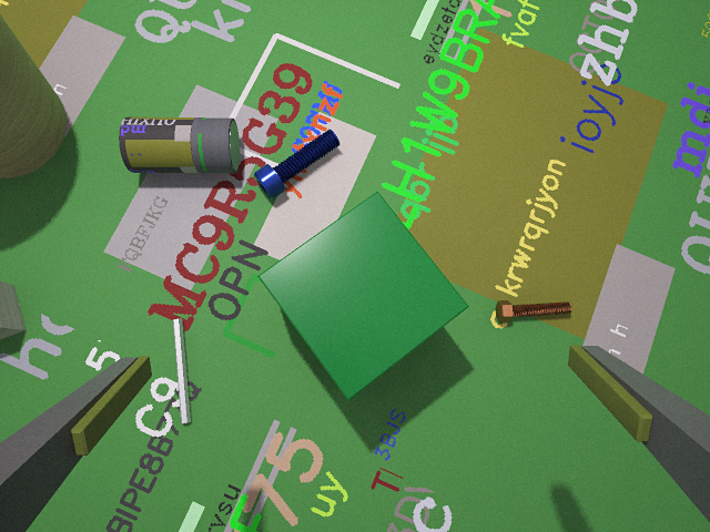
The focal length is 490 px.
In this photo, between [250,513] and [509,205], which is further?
[509,205]

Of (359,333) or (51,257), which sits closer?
(359,333)

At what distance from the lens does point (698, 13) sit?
0.910ft

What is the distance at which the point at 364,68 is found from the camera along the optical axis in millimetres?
263

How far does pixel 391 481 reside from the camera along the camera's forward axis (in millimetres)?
223

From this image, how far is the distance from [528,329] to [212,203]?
0.551 feet

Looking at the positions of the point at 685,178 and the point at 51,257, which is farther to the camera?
the point at 685,178

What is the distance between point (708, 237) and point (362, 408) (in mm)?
197

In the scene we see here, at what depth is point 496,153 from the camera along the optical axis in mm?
256

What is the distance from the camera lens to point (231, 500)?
21.9 centimetres

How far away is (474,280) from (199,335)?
136mm

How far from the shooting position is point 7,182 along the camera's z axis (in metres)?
0.24

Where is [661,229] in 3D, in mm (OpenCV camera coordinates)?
(157, -18, 251)

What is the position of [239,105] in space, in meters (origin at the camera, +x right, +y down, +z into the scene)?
(-0.061, -0.084, 0.256)

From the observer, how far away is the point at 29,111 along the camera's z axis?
215 millimetres

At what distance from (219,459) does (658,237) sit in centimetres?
24.1

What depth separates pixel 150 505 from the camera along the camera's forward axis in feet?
0.71
